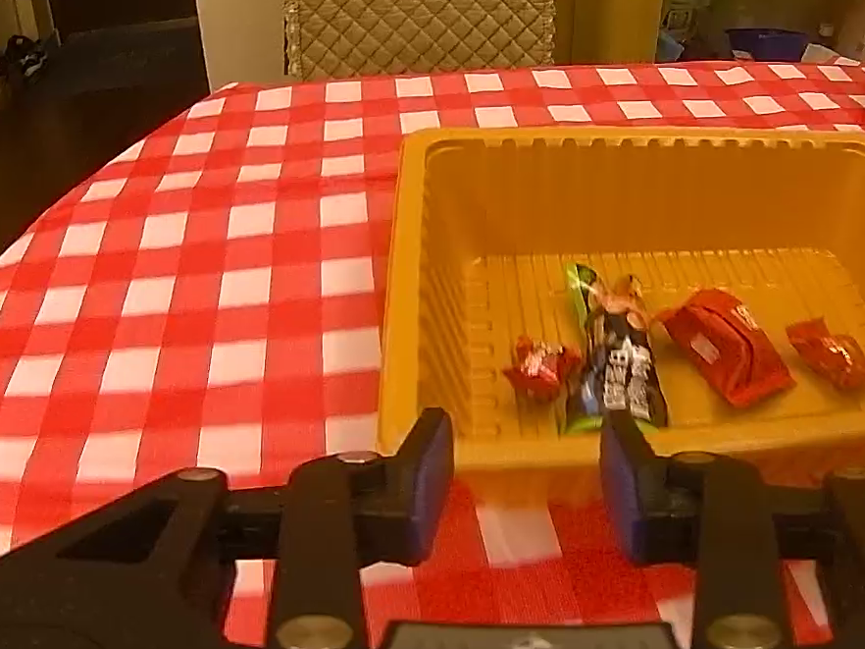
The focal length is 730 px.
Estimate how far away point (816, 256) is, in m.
0.407
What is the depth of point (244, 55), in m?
1.311
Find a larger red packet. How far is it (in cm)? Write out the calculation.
Position in the image: (729, 346)
Opposite edges: (689, 297), (765, 399)
Apparent size = √((765 − 689)² + (399 − 297)²) = 127 px
Actual size ≈ 5.8 cm
Distance from the camera = focal length × actual size / apparent size = 730 × 5.8 / 127 = 33.3 cm
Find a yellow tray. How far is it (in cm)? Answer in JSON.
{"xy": [811, 435], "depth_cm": 22.1}
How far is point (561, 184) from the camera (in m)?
0.384
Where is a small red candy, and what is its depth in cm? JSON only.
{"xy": [542, 368], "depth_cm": 30.4}
